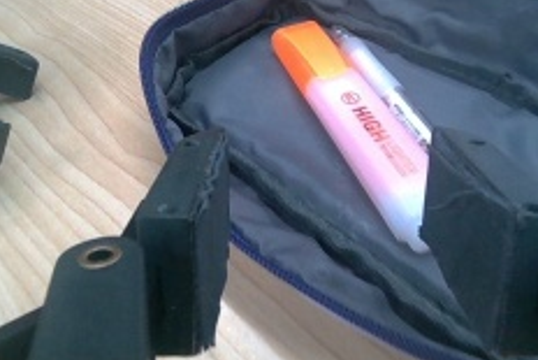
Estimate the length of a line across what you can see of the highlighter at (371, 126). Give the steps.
Physical size ~ 2.4 cm
Opposite edges: (338, 149), (391, 114)
Size in the image = sqrt((391 - 338)**2 + (149 - 114)**2) = 64 px
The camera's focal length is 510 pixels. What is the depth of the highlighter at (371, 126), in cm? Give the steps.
Depth = focal length * physical size / size in the image = 510 * 2.4 / 64 = 19.1 cm
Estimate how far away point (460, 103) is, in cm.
20.2
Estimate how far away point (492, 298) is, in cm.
7.6
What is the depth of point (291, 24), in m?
0.254
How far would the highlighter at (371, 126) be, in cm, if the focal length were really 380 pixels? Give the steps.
Depth = focal length * physical size / size in the image = 380 * 2.4 / 64 = 14.2 cm
